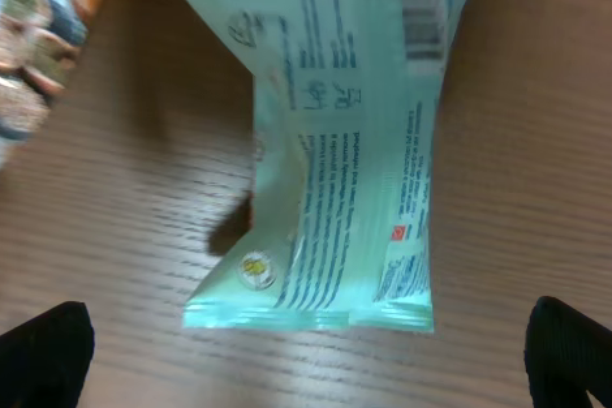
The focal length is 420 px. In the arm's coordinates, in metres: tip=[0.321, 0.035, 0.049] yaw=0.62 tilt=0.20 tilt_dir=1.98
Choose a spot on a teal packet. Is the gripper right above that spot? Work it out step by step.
Teal packet: at (333, 14)
Where the gripper would land: (273, 274)
Error right in the image ≈ 0.014 m
Error up in the image ≈ 0.069 m
Image right, in the arm's axes = (cos(yaw), sin(yaw)) = (cos(0.62), sin(0.62)) = (0.814, 0.581)
Image up, in the arm's axes = (-sin(yaw), cos(yaw)) = (-0.581, 0.814)
Move = error right × image right + error up × image up = 0.014 × (0.814, 0.581) + 0.069 × (-0.581, 0.814) = (-0.029, 0.064) m
New position = tip + move = (0.321, 0.035) + (-0.029, 0.064) = (0.292, 0.099) m
Length of the move = √((-0.029)² + 0.064²) = 0.070 m
Lined up (within 0.02 m)? 0.070 ≥ 0.02, so no
